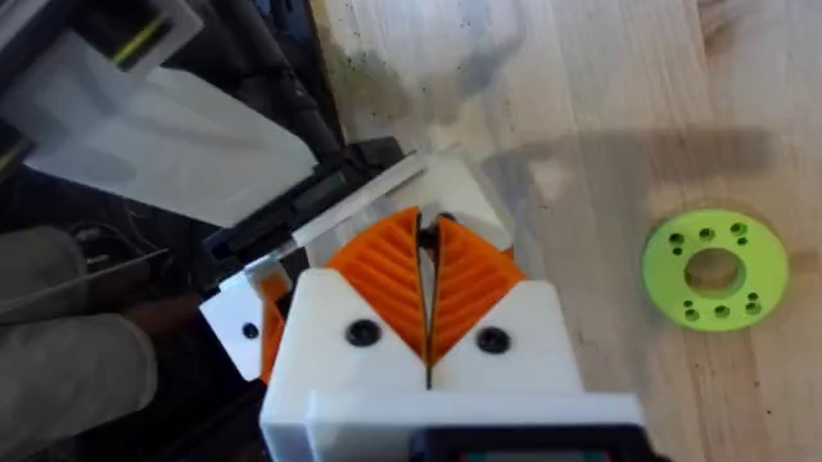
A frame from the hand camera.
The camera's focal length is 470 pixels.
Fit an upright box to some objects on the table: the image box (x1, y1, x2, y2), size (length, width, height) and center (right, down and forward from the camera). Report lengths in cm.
1. green round plastic disc: [642, 209, 789, 331]; [8.7, 8.5, 2.0]; [21.5, 2.7, 33.8] cm

